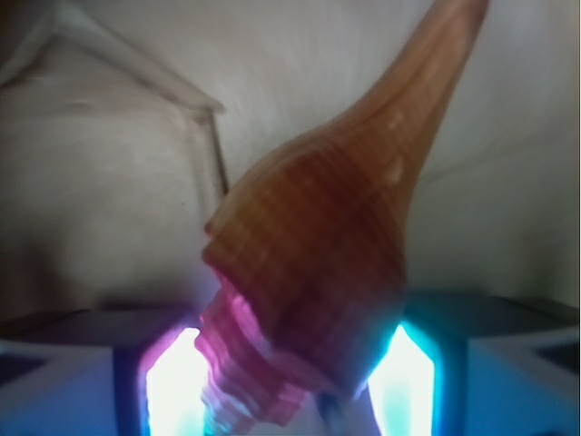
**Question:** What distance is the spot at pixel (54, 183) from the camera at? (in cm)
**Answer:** 7.5 centimeters

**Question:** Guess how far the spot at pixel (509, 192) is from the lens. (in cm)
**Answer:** 6.6 centimeters

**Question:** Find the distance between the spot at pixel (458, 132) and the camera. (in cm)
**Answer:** 6.6 centimeters

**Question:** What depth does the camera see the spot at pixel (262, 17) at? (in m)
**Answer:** 0.064 meters

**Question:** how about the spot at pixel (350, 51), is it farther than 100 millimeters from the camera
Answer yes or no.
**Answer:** no

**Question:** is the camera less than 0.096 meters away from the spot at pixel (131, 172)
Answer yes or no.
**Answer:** yes

